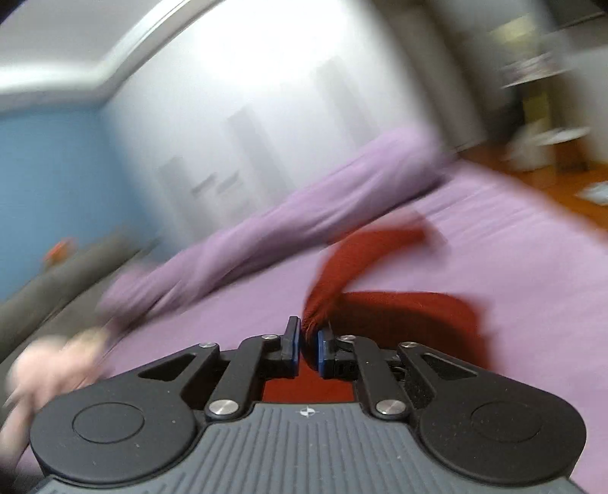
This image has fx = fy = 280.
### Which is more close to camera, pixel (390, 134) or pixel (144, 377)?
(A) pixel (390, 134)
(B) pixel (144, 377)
(B)

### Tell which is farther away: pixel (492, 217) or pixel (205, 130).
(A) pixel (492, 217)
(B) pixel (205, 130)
(B)

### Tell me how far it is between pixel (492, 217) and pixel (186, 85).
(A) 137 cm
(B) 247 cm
(B)

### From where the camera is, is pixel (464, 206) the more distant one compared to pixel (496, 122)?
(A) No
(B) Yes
(A)

